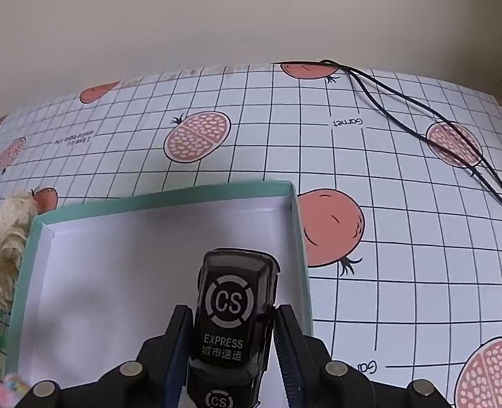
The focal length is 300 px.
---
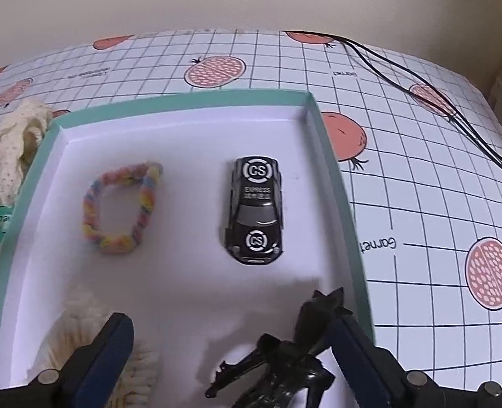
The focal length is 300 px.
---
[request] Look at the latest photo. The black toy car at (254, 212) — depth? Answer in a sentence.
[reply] I'd estimate 6.8 in.
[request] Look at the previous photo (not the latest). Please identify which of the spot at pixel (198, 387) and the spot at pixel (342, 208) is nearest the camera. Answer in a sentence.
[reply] The spot at pixel (198, 387) is closer to the camera.
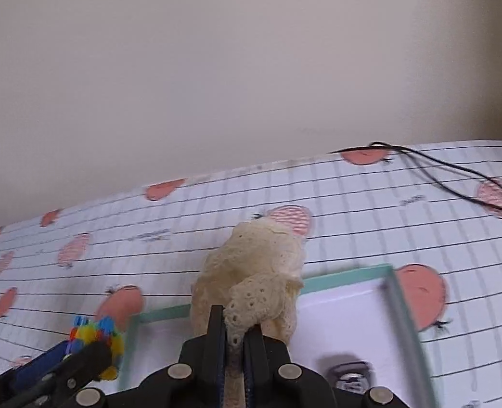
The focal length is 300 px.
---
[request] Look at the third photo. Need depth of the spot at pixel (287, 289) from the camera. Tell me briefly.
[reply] Roughly 5.1 in from the viewpoint.
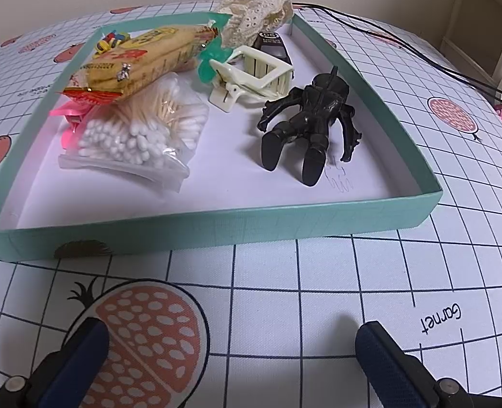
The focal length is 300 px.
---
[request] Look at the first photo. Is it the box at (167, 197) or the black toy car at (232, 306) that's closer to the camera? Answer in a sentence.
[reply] The closer one is the black toy car.
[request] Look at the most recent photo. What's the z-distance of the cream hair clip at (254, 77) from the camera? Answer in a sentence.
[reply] I'd say 7.2 in.
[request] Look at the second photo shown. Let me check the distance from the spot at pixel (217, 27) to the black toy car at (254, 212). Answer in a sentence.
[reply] I get 12.6 in.
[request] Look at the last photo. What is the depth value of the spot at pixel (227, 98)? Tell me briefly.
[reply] Approximately 7.5 in.
